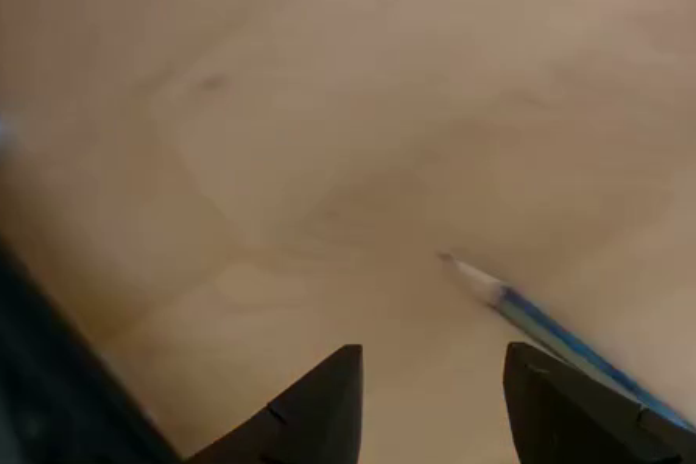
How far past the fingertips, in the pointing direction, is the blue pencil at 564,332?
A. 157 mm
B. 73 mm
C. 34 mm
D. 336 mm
C
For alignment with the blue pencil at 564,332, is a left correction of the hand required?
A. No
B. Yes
A
